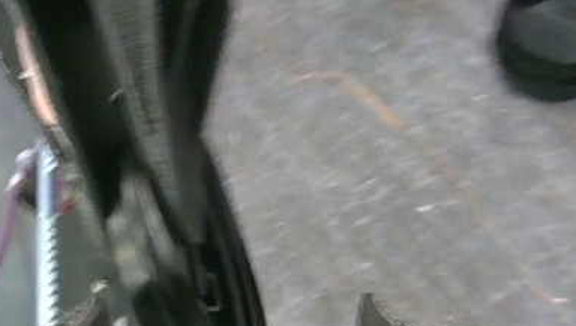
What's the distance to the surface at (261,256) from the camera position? 46.5 cm.
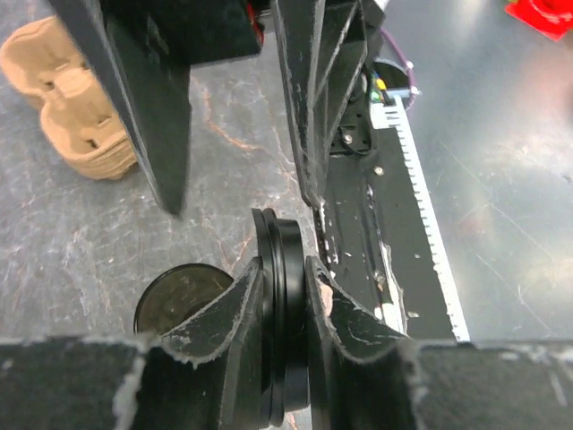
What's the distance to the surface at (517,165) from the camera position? 46.2 cm.
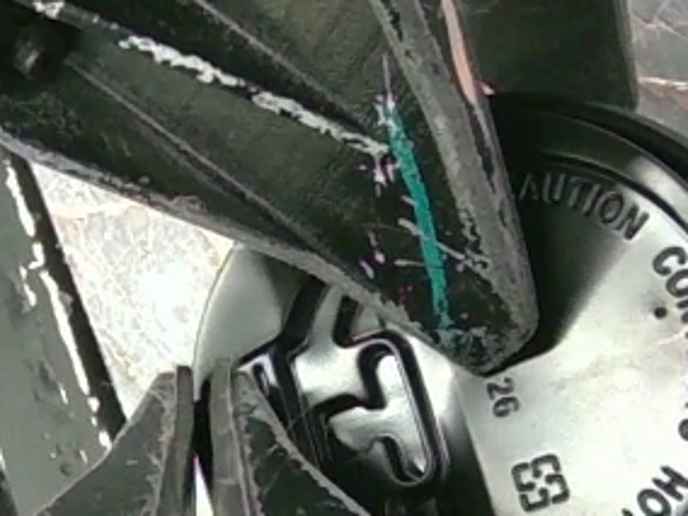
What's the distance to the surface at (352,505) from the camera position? 9.4 cm.
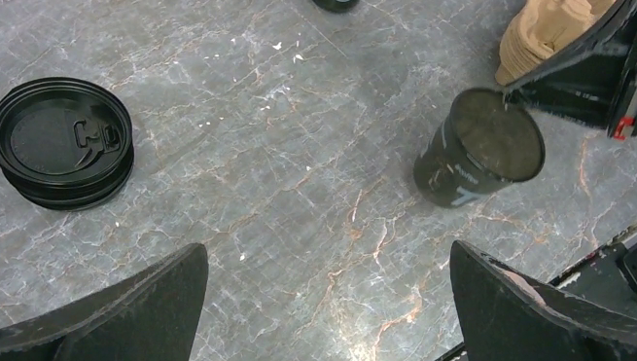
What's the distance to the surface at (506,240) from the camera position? 43.2 cm.
